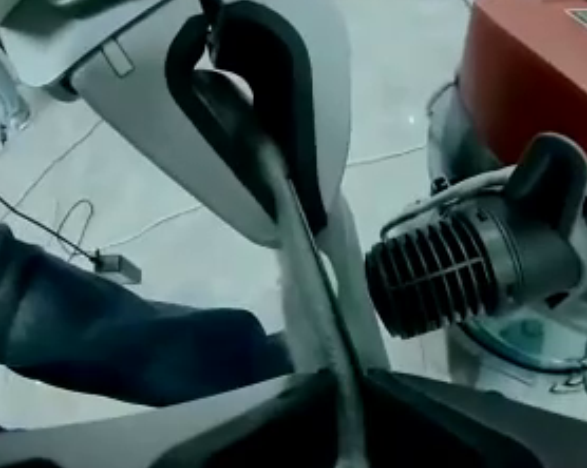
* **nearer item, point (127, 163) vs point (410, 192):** point (410, 192)
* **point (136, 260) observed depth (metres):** 0.817
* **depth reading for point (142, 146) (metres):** 0.104
